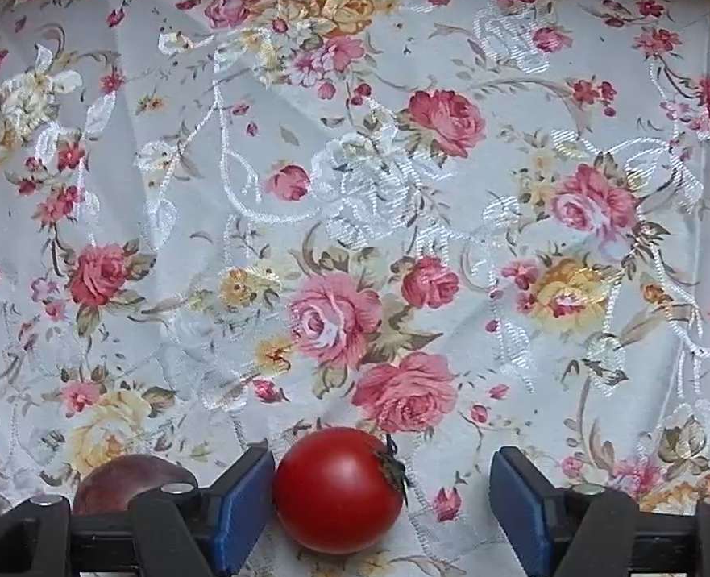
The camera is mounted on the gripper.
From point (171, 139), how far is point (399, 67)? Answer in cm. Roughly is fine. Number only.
8
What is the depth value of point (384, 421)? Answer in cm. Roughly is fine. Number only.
17
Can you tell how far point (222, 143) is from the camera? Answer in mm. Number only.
196
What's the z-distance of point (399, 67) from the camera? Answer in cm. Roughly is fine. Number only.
20
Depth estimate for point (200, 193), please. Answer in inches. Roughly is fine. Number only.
8
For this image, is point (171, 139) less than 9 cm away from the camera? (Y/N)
N
